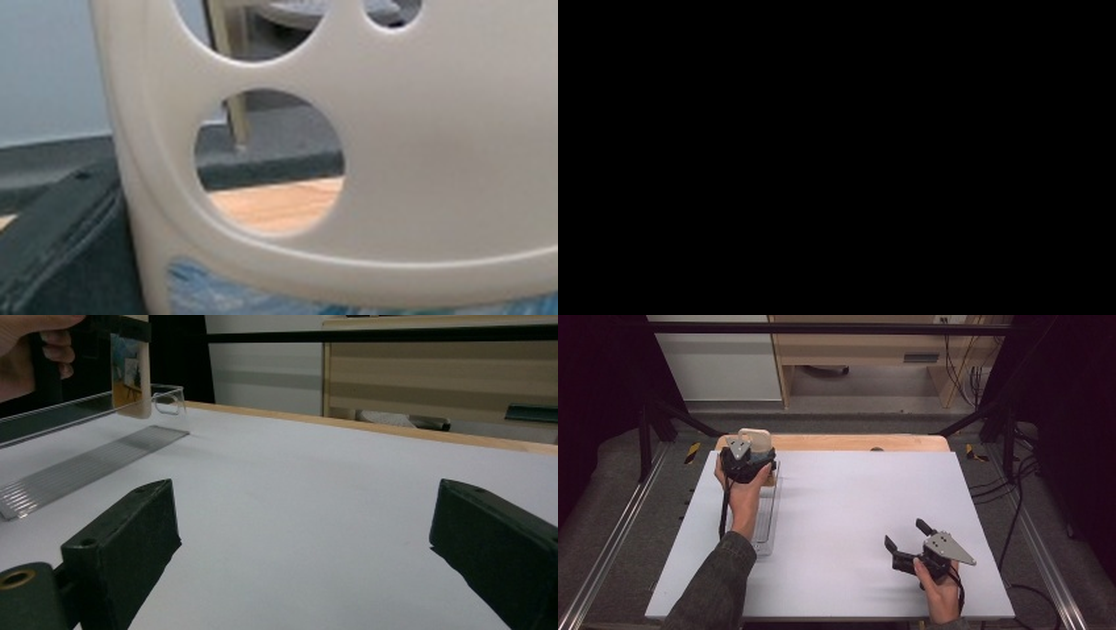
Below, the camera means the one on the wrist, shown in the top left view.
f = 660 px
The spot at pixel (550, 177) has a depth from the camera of 7 cm.
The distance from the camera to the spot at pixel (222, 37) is 135 cm.
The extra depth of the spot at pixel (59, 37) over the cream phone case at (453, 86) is 126 cm.
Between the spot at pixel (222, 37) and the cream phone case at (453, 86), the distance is 131 cm.
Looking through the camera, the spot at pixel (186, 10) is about 131 cm away.
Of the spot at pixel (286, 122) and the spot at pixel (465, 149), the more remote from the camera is the spot at pixel (286, 122).
